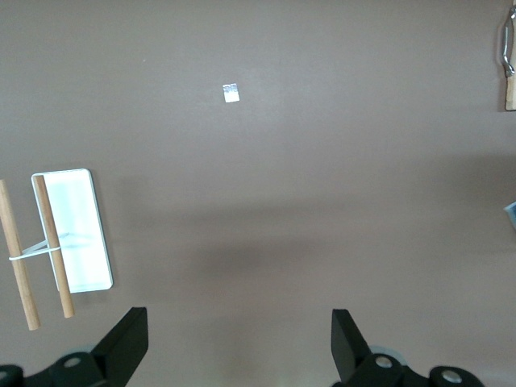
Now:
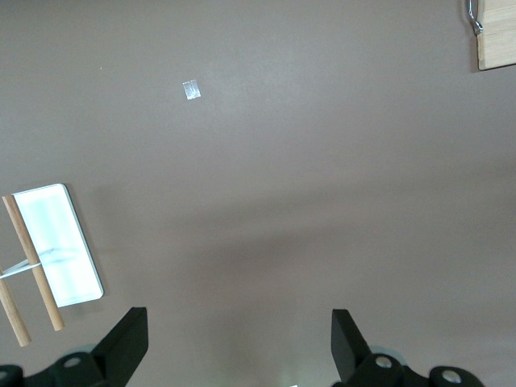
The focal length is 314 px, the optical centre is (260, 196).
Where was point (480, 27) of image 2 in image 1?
[512, 70]
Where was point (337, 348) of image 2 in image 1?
on the gripper
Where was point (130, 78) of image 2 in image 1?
[171, 74]
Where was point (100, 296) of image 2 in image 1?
[109, 286]
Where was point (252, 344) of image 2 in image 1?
[255, 350]
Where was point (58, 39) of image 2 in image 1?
[105, 26]
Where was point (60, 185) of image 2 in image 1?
[86, 171]
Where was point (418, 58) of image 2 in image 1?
[450, 91]
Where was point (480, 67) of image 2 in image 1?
[507, 107]
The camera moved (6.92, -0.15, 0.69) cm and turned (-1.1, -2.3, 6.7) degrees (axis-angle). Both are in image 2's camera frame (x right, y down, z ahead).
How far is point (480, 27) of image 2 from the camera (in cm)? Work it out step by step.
In image 1: (512, 70)
Lens distortion: small
Without the rotation = (512, 70) rotated by (1.1, 2.3, -6.7) degrees = (518, 28)
Shift in x = 518 - 480 = 38 px
Pixels from centre = 518 - 260 = 258 px
Depth = (focal length × move right - pixels from centre × move ahead) / shift = (314 × 6.92 - 258 × 0.69) / 38 = (2172.88 - 178.02) / 38 = 1994.86 / 38 = 52.5 cm
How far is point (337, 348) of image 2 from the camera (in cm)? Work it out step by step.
In image 1: it moves with the camera, so can't triangulate
Estimated depth ≈ 13.8 cm
